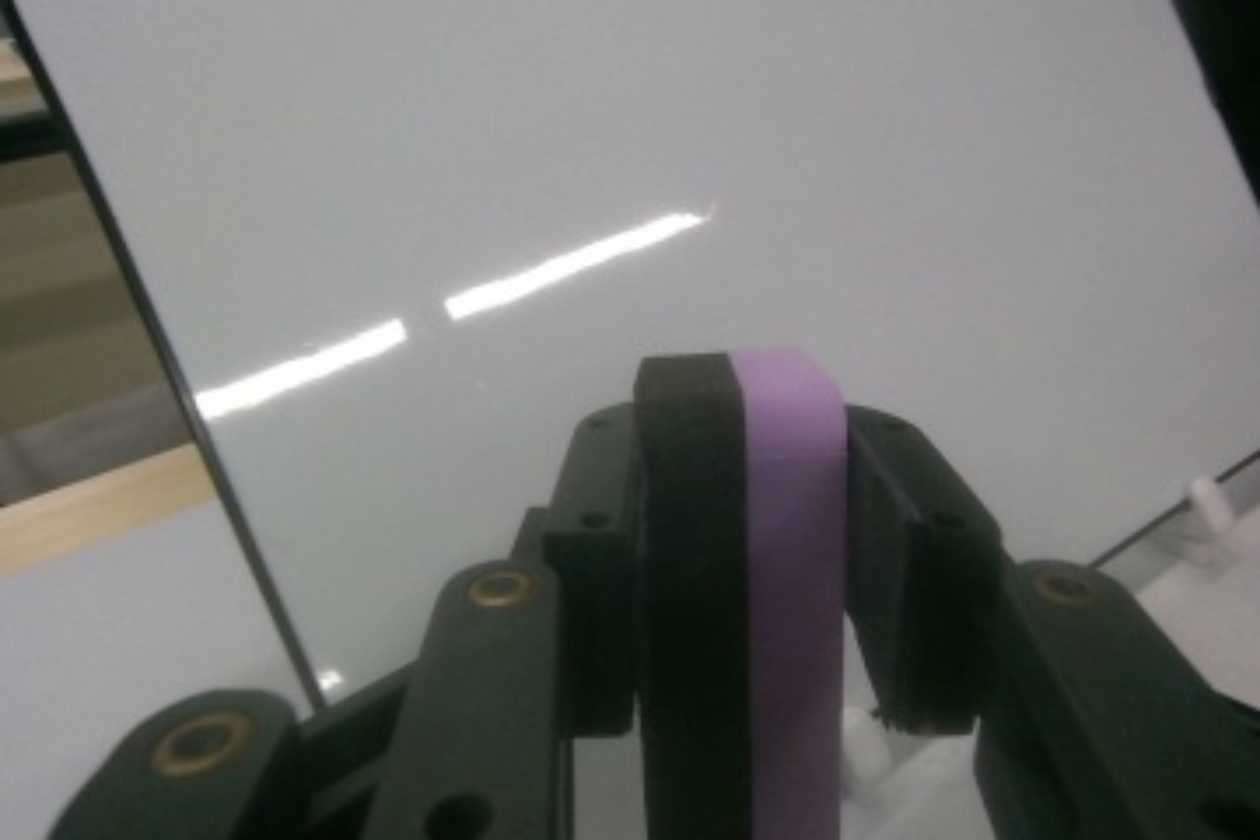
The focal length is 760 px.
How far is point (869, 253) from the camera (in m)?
0.25
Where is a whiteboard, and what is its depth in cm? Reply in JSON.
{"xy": [460, 201], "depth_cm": 20.9}
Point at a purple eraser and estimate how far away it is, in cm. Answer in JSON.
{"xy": [789, 393], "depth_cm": 9.5}
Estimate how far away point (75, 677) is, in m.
0.30
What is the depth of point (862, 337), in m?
0.24
